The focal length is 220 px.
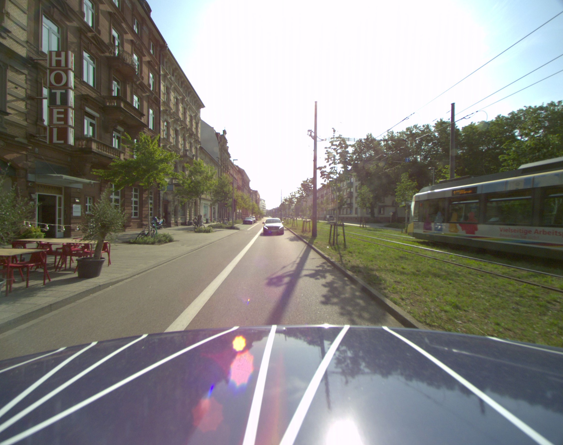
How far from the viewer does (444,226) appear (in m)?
11.0

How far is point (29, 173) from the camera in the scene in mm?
9770

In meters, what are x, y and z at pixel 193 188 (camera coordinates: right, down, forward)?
(-8.20, -3.13, 19.67)

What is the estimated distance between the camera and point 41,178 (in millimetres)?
10034

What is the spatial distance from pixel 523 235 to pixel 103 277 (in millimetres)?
13199

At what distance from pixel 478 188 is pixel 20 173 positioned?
66.4ft

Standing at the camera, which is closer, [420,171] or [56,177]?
[56,177]

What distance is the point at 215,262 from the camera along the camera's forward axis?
8004mm

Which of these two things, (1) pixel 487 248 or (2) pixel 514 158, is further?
(2) pixel 514 158

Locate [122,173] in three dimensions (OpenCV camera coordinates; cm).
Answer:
(-836, -259, 1098)

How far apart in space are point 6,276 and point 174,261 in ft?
13.9

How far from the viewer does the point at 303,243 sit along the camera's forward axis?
12846 millimetres

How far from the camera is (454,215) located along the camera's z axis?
1163 cm

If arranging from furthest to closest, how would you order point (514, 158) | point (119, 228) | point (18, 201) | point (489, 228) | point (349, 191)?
point (349, 191) > point (514, 158) > point (18, 201) > point (489, 228) > point (119, 228)

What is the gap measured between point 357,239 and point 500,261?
7.47 metres

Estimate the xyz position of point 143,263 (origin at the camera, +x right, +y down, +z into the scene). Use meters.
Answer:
(-4.85, 1.43, 7.41)

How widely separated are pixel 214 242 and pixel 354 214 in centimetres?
5727

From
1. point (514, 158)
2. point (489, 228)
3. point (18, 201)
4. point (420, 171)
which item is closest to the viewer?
point (489, 228)

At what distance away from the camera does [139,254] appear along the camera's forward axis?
8882mm

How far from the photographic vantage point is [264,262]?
25.8ft

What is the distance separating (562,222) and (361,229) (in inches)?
779

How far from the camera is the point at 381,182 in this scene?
52683mm

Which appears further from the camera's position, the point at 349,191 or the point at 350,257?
the point at 349,191
